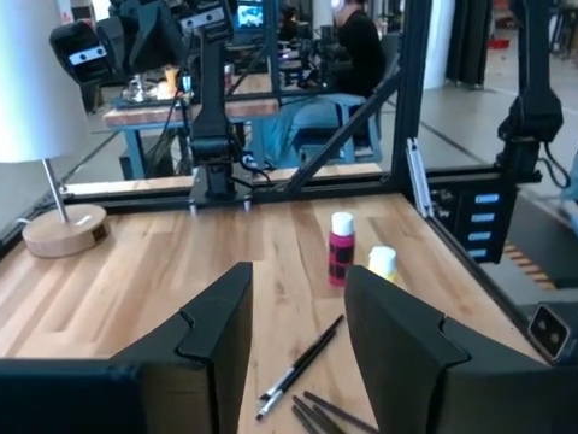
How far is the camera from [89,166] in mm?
3525

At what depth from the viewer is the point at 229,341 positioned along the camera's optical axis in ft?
0.234

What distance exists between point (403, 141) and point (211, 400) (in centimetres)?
74.2

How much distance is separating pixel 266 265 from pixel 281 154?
5.071 feet

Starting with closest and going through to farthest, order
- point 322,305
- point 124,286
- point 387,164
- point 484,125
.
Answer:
point 322,305, point 124,286, point 387,164, point 484,125

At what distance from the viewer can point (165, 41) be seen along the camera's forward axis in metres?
0.375

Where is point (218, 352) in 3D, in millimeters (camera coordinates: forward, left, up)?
(63, 12, -22)

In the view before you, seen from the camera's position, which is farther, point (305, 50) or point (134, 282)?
point (305, 50)

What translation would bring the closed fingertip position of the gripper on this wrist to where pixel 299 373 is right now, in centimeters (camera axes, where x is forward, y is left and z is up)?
(29.2, -0.7, -14.1)

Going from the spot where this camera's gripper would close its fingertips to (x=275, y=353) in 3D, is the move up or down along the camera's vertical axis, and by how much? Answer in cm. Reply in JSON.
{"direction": "down", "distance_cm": 13.1}

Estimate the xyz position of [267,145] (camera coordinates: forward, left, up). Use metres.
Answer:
(2.033, 0.113, 0.372)

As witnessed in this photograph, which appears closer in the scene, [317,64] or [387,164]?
[387,164]

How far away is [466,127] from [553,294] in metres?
2.514

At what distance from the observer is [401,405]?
7.3cm

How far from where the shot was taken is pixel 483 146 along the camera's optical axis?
11.187 ft

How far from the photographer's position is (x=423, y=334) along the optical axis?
0.069m

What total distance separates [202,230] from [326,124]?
4.668 feet

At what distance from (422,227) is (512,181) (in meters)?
0.270

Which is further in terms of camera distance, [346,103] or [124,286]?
[346,103]

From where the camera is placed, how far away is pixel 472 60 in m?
5.273

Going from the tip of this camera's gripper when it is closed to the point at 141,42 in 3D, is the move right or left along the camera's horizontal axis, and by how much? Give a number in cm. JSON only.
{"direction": "left", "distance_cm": 13.7}

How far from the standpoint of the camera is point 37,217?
0.680 m

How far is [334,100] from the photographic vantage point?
1.846m

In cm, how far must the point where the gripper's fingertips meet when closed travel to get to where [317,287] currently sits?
43.3

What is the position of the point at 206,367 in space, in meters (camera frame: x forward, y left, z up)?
(0.057, 0.012, -0.022)

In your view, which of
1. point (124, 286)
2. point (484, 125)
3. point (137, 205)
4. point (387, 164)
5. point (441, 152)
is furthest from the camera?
point (484, 125)

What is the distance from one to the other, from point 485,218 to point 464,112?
4.117m
